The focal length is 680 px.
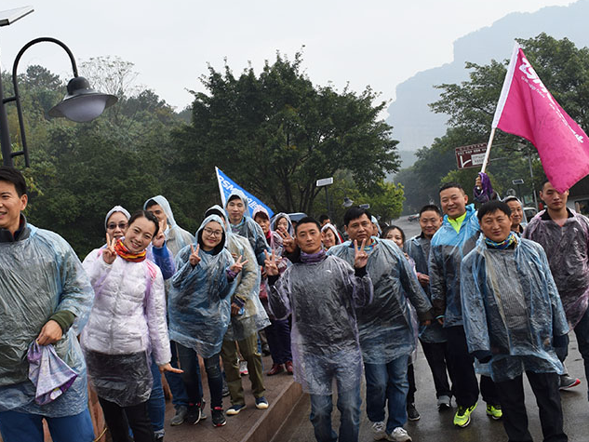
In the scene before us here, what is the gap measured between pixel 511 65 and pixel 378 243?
2.62 metres

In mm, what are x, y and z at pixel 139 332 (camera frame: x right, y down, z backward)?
(-906, 650, -3917)

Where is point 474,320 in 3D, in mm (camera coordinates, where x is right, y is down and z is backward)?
(1071, 596, -4104)

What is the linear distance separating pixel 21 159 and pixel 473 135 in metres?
23.7

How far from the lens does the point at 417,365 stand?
25.5 ft

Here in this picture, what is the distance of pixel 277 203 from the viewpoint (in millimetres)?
31432

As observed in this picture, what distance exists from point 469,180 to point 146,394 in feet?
197

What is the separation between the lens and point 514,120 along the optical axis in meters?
6.24

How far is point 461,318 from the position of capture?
5038 millimetres

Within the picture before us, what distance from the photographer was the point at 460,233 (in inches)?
199

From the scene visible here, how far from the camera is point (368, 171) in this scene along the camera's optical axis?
29349 mm

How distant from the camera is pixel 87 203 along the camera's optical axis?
26.0 meters

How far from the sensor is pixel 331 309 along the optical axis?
4424mm

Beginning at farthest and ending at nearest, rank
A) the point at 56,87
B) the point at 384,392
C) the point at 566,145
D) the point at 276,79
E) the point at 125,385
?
the point at 56,87
the point at 276,79
the point at 566,145
the point at 384,392
the point at 125,385

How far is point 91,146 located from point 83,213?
4.47 meters

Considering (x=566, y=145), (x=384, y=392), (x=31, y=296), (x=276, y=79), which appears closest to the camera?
(x=31, y=296)

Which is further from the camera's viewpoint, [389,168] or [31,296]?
[389,168]

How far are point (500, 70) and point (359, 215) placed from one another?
3581 centimetres

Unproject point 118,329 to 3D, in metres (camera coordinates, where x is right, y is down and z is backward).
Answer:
(-1.01, 0.63, -3.86)

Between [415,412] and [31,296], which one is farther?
[415,412]

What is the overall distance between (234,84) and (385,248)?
1030 inches

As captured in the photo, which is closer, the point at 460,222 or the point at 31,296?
the point at 31,296

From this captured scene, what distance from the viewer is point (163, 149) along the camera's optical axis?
3796 cm
